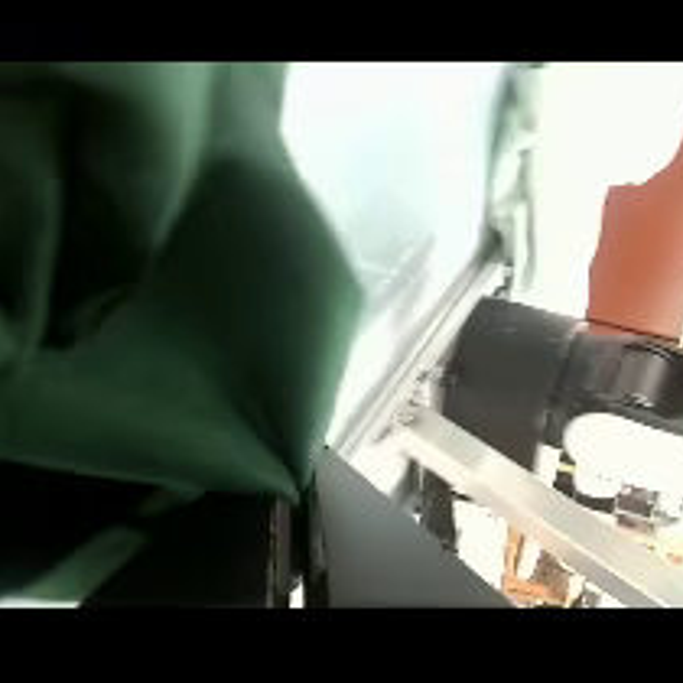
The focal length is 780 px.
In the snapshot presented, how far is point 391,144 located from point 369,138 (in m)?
0.028

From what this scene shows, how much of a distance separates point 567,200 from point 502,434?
24.3cm

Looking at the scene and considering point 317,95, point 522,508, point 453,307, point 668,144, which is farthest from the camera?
point 668,144

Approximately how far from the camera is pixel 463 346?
55.1 cm

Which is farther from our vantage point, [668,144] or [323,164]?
[668,144]

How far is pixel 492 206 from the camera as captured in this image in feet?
1.909

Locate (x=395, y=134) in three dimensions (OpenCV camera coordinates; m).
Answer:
(0.027, -0.106, 0.402)

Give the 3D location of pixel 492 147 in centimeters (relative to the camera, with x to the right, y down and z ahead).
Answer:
(10.6, -13.6, 55.3)

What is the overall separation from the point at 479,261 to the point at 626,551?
0.856ft

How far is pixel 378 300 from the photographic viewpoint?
0.445m

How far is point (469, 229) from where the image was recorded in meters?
0.560

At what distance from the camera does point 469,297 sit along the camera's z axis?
1.868 feet

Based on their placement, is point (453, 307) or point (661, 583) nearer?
point (661, 583)

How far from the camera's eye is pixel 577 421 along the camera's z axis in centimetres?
49.3

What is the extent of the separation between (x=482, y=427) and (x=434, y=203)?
0.154m

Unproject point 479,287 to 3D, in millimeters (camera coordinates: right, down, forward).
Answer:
(102, -40, 580)

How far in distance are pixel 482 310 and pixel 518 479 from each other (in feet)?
0.519

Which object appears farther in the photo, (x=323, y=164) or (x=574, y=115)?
(x=574, y=115)

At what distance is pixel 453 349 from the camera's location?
21.69 inches

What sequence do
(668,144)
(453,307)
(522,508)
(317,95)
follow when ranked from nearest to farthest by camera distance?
(317,95)
(522,508)
(453,307)
(668,144)

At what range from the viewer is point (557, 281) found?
27.75 inches

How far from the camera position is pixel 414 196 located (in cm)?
44.9

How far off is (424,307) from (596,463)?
146mm
